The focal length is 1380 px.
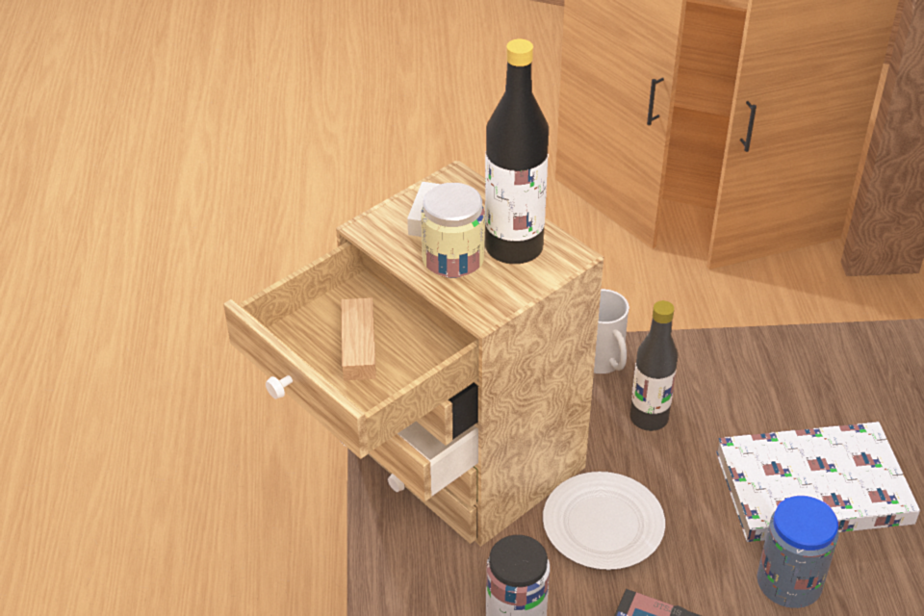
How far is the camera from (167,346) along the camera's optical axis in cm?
321.3

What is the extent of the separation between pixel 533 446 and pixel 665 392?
10.23 inches

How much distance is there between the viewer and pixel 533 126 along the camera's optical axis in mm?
1628

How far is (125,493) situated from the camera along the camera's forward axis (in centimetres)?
289.6

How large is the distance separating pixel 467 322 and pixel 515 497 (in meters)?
0.366

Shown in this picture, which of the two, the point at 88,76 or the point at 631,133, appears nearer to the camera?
the point at 631,133

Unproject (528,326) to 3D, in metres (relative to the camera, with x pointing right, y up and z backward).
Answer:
(0.084, -0.023, -1.723)

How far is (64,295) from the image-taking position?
334.1cm

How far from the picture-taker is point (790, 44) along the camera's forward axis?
298.9 centimetres

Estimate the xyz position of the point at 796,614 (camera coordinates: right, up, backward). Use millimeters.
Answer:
(452, -414, -1862)

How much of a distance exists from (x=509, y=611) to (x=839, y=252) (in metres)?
1.955

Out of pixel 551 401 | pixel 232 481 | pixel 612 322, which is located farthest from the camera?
pixel 232 481

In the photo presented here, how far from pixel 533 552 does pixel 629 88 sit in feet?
5.624

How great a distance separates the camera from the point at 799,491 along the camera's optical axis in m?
1.977

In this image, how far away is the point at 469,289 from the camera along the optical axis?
1.726m

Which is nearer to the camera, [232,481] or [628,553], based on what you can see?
[628,553]

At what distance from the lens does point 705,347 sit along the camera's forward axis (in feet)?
7.319
